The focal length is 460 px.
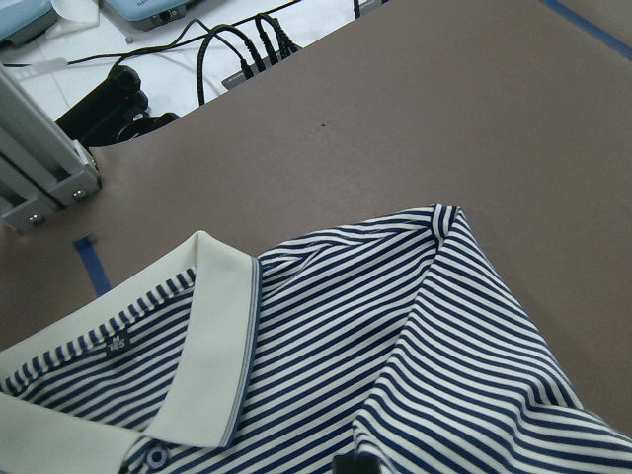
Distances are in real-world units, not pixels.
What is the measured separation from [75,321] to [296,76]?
23.8 centimetres

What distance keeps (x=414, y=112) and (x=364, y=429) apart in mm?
222

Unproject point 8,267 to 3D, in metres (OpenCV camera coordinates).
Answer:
(-0.211, 0.022, 0.311)

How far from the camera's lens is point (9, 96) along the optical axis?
0.818 feet

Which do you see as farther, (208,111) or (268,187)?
(208,111)

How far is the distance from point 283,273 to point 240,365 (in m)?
0.06

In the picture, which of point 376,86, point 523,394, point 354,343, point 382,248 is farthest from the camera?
point 376,86

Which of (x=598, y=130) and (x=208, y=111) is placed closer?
(x=598, y=130)

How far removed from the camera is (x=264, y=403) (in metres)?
0.25

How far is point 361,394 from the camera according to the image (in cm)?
24.4

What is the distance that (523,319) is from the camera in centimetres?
23.3

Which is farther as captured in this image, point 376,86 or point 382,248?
point 376,86

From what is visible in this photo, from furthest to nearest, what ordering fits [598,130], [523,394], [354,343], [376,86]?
[376,86]
[598,130]
[354,343]
[523,394]

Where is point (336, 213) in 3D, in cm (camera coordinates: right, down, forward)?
(1.3, -1.4, 30.2)

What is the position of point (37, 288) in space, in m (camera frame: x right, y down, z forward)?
(-0.185, 0.035, 0.301)

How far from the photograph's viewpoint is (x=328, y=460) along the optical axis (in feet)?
0.76

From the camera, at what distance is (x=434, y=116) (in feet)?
1.08

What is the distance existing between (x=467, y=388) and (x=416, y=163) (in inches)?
6.09

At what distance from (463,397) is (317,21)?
46.5 centimetres

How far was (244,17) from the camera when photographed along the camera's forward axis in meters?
0.56

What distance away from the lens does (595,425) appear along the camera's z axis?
8.00 inches

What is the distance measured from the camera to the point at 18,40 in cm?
57.9

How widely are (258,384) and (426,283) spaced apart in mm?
108
